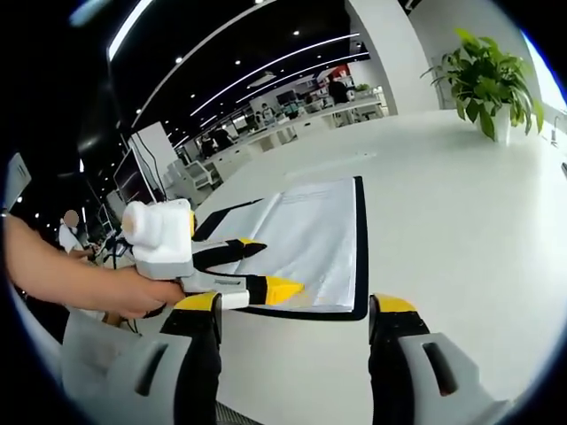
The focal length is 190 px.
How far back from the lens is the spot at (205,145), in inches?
178.3 in.

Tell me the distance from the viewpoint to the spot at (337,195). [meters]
0.357 m.

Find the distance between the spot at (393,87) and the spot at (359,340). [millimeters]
2843 mm.

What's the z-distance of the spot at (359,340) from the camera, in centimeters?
14.2 cm.

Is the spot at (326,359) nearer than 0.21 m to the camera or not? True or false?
True.

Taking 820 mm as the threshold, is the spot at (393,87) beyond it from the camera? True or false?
True.

